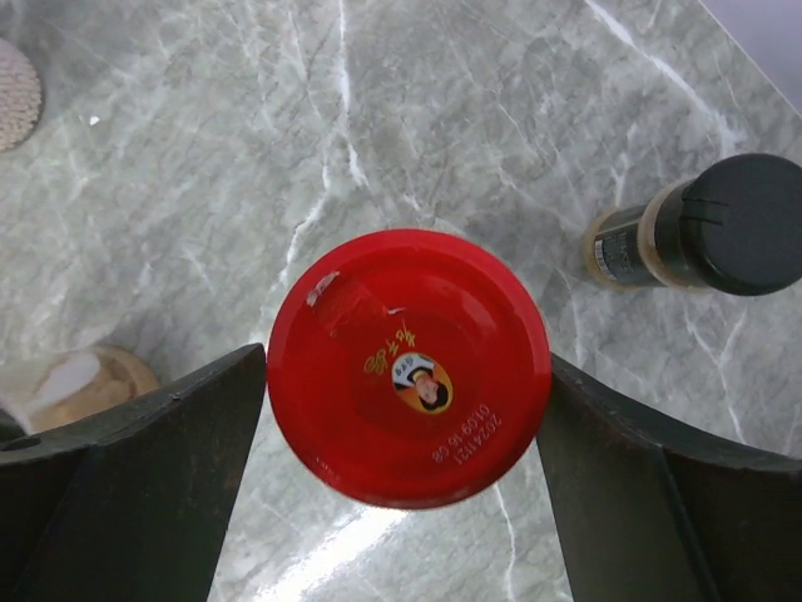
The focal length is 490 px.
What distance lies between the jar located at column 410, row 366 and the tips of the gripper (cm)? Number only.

4

